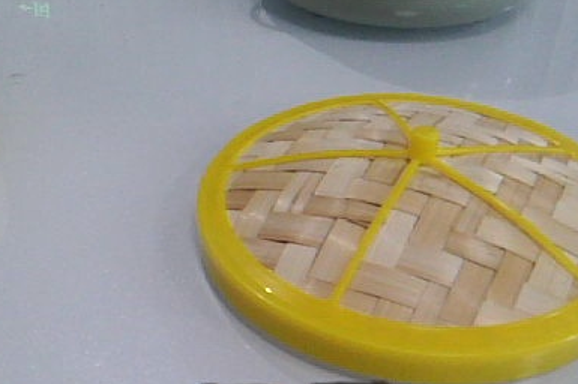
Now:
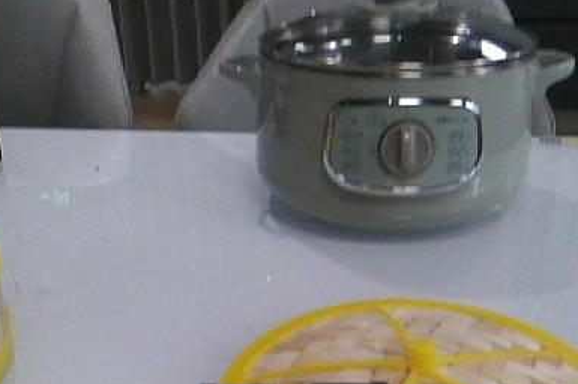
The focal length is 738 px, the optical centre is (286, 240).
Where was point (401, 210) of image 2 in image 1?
[408, 4]
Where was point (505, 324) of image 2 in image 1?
[511, 122]
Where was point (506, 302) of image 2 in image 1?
[512, 104]
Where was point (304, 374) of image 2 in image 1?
[296, 161]
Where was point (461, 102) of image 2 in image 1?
out of view
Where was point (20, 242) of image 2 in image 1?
out of view
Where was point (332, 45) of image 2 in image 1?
out of view
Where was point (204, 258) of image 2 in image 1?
[192, 51]
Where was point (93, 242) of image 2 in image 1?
[71, 29]
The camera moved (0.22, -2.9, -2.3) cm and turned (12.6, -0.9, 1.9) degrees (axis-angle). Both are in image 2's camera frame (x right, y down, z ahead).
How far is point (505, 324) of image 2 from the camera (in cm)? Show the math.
Same point in image 1: (511, 122)
Lens distortion: small
Corrected for the turn = (511, 122) rotated by (-12.6, 0.9, -1.9) degrees = (520, 278)
Shift in y = 278 - 324 = -46 px
Pixels from centre = 278 - 240 = 38 px
Depth = (focal length * move down - pixels from centre * move ahead) / shift = (738 * (-2.9) - 38 * (-2.3)) / (-46) = (-2140.2 - (-87.4)) / (-46) = -2052.8 / (-46) = 44.6 cm
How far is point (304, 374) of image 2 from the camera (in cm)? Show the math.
Same point in image 1: (296, 161)
Lens distortion: small
Corrected for the turn = (296, 161) rotated by (-12.6, 0.9, -1.9) degrees = (308, 323)
Shift in y = 323 - 374 = -51 px
Pixels from centre = 323 - 240 = 83 px
Depth = (focal length * move down - pixels from centre * move ahead) / shift = (738 * (-2.9) - 83 * (-2.3)) / (-51) = (-2140.2 - (-190.9)) / (-51) = -1949.3 / (-51) = 38.2 cm
